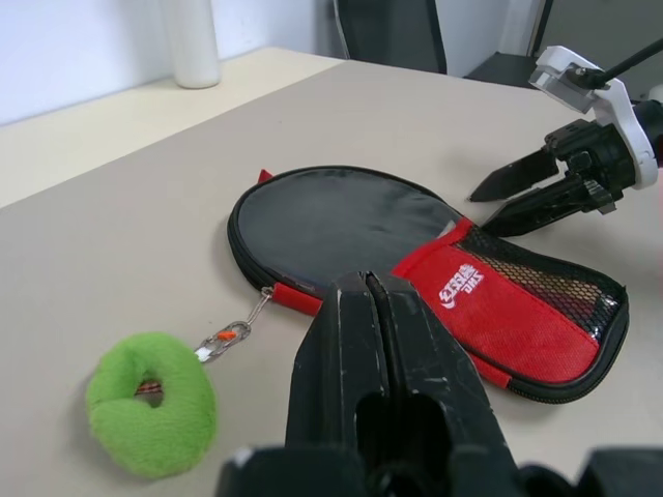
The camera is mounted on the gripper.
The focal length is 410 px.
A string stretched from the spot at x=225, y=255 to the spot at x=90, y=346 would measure 10.7 cm.
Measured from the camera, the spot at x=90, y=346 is 24.3 cm away.
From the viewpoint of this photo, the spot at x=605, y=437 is 19.9 cm away.
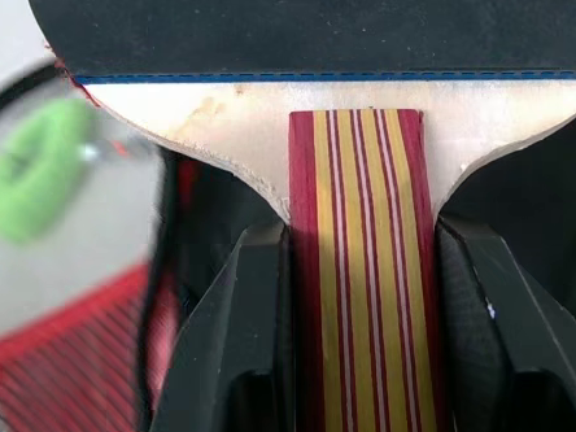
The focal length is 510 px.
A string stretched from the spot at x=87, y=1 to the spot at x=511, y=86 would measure 9.2 cm.
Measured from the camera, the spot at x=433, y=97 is 10.3 cm away.
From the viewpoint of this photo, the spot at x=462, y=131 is 10.1 cm away.
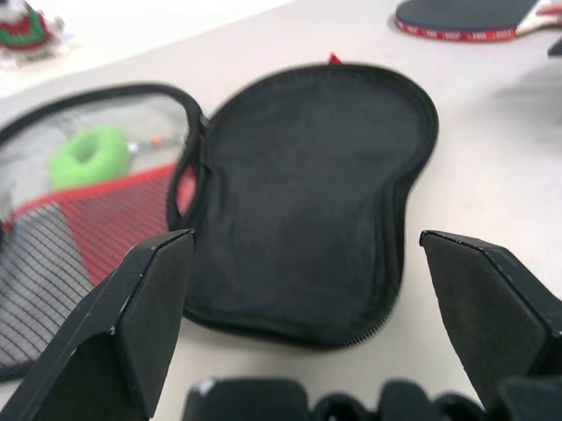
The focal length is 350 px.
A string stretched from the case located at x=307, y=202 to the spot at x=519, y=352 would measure 15.7 cm.
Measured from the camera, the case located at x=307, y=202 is 21.5 cm away.
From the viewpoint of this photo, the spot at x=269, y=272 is 18.5 cm away.
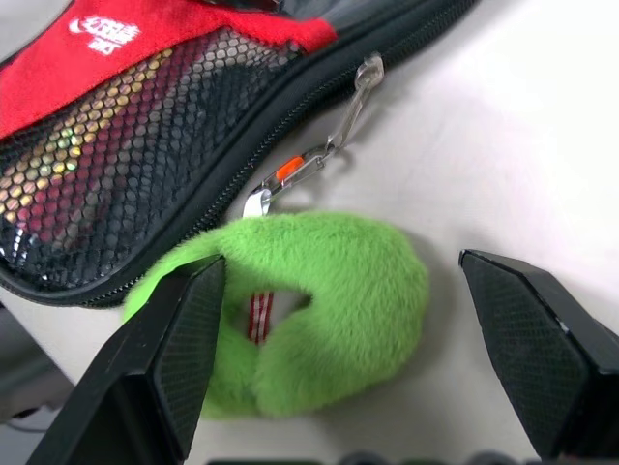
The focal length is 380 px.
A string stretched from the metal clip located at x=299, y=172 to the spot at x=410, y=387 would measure 7.2 cm.
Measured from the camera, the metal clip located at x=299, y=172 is 12.6 cm away.
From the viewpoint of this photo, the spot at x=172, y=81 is 13.5 cm away.
